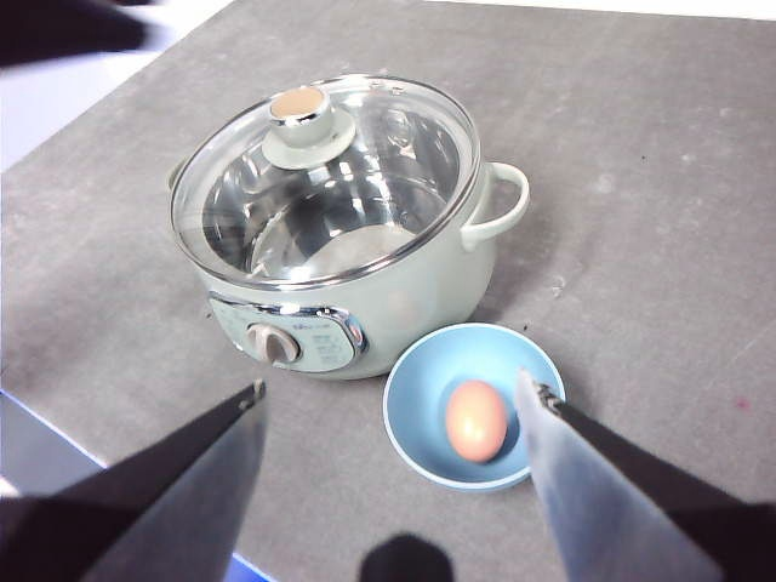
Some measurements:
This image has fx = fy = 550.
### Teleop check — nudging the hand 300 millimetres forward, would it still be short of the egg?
no

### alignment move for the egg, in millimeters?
right 52 / down 144

